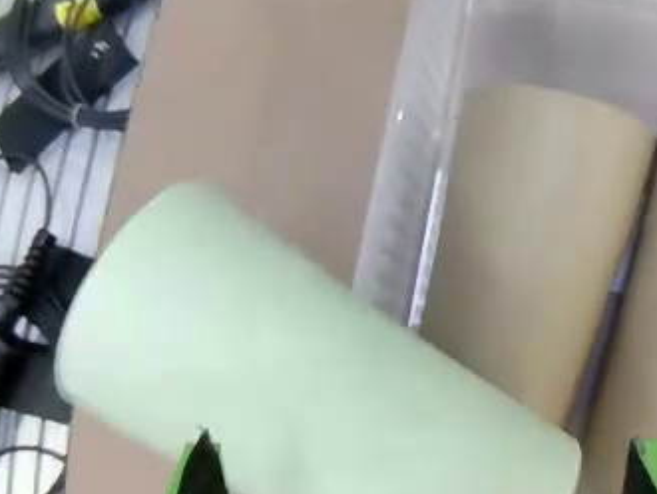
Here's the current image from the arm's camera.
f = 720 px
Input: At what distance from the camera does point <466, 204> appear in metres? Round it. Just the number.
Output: 0.27
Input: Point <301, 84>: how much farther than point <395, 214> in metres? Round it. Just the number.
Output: 0.09
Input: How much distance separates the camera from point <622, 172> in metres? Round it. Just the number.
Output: 0.26
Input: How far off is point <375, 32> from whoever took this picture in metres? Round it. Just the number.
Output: 0.39
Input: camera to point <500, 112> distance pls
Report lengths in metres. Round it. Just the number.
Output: 0.27
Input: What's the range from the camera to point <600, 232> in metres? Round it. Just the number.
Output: 0.26
